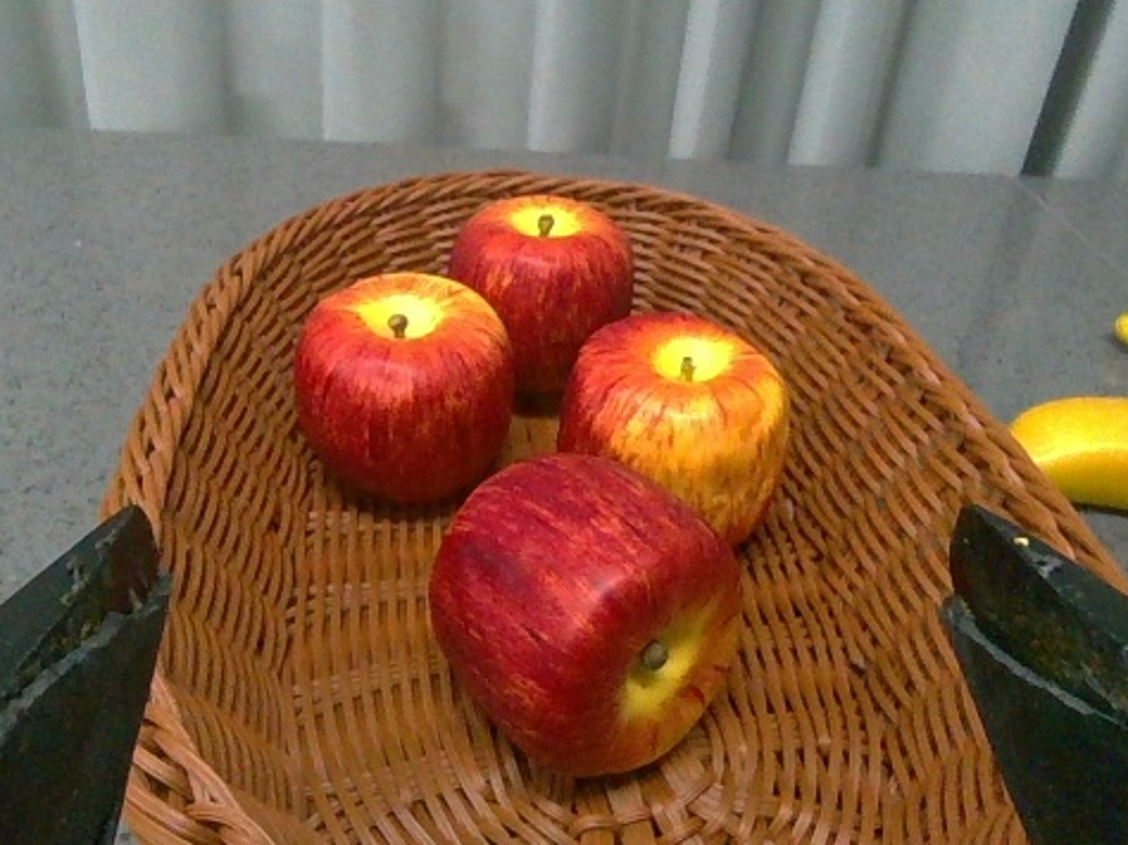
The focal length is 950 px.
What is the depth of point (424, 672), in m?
0.255
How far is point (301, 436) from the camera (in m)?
0.331
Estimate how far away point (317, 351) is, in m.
0.288
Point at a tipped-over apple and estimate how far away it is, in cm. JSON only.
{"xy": [584, 605], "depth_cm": 19.7}
